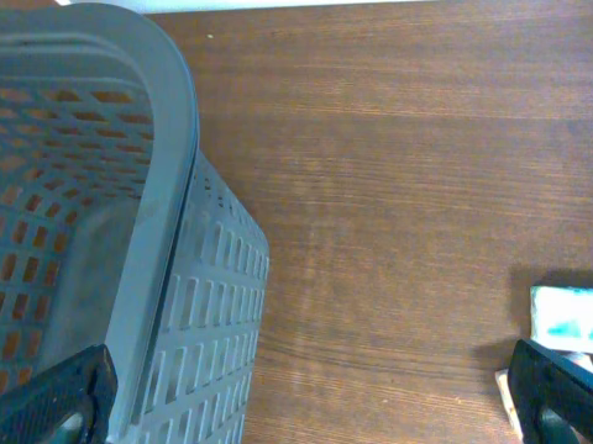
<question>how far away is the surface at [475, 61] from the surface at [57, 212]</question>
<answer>48 cm</answer>
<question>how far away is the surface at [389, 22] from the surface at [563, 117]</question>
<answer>22 cm</answer>
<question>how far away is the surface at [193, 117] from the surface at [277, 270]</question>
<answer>29 cm</answer>
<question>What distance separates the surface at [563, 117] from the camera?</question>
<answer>39 cm</answer>
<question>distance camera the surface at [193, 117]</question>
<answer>16 cm</answer>
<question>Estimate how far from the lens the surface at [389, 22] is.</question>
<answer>47 cm</answer>
